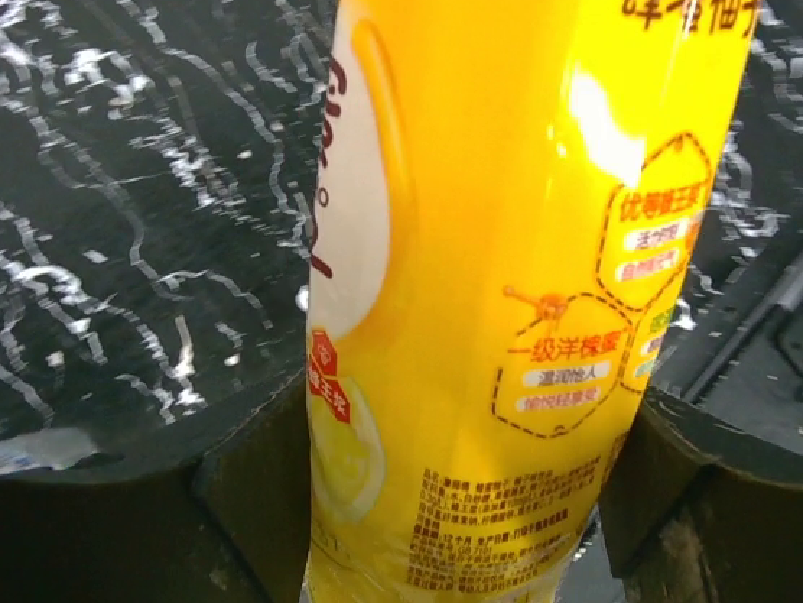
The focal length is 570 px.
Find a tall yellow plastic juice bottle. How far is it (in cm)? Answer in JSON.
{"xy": [535, 87], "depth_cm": 6.1}
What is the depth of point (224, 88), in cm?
35.0
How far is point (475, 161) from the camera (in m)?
0.065
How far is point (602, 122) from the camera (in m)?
0.063
